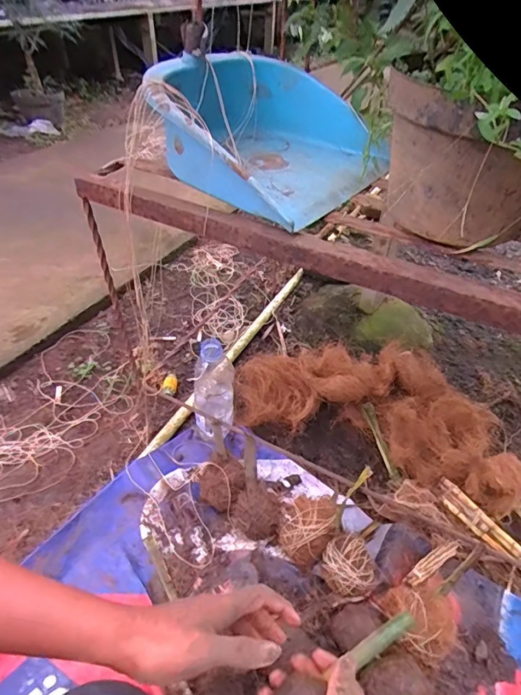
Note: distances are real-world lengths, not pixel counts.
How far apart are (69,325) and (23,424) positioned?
0.261 metres

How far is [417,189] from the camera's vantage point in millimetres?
380

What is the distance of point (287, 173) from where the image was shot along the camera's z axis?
497mm

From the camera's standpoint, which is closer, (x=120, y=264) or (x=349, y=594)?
(x=349, y=594)

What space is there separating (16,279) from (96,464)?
0.600 m

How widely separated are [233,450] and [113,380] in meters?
0.303

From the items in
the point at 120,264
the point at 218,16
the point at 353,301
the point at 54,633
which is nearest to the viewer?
the point at 54,633

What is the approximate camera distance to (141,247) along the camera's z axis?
1169 millimetres

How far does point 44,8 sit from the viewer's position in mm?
1564

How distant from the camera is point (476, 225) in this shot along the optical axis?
372 millimetres

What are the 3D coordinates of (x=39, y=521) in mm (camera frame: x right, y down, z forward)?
(-354, 279, 699)

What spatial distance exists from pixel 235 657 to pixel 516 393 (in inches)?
31.24

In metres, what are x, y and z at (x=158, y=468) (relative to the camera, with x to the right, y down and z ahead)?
(-0.171, 0.204, 0.736)

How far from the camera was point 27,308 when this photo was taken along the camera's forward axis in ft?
3.376

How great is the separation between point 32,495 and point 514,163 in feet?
2.624

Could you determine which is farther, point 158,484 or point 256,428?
point 256,428

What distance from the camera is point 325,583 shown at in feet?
2.049

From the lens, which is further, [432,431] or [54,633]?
[432,431]

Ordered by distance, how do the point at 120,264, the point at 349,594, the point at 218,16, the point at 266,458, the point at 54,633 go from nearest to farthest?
1. the point at 54,633
2. the point at 349,594
3. the point at 266,458
4. the point at 120,264
5. the point at 218,16

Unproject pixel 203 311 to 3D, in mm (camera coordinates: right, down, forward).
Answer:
(-139, -88, 1064)

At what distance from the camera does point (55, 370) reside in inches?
36.77

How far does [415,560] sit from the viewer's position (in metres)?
0.640

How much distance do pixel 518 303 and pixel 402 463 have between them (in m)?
0.470
